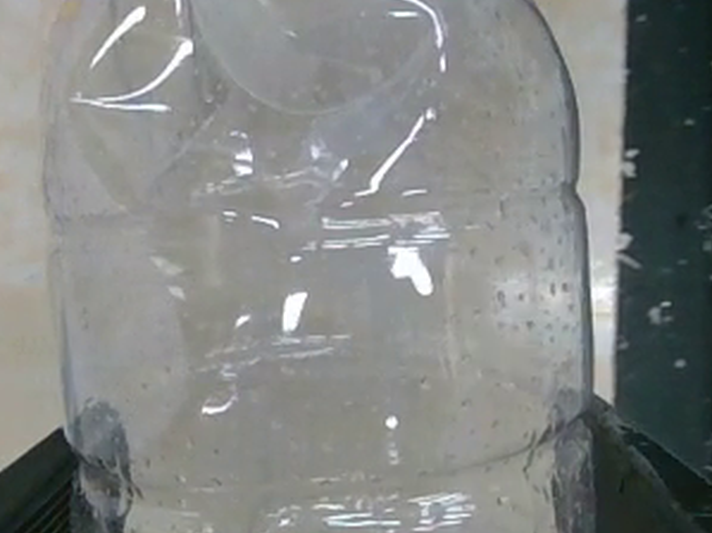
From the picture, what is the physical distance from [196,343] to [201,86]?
0.024m

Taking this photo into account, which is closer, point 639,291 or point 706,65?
point 639,291

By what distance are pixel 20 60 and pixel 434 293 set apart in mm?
386

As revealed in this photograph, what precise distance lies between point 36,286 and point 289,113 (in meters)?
0.329

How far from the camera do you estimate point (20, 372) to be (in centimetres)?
38.9

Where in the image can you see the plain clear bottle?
[320,315]

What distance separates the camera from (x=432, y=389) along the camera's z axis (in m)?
0.097

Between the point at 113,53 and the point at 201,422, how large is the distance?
0.036 meters

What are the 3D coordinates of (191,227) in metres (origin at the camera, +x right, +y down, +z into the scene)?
(-0.015, -0.004, 0.095)

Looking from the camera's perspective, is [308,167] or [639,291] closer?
[308,167]

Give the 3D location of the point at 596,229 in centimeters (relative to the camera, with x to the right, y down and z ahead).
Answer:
(8.9, -1.4, 38.2)

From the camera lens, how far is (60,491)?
10.9 cm

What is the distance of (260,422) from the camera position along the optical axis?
0.096m

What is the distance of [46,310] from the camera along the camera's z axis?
39.6cm

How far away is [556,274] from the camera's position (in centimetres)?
10.3

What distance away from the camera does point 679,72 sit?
409 mm

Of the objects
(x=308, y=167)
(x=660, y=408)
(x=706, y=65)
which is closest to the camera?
(x=308, y=167)

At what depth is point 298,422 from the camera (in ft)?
0.315
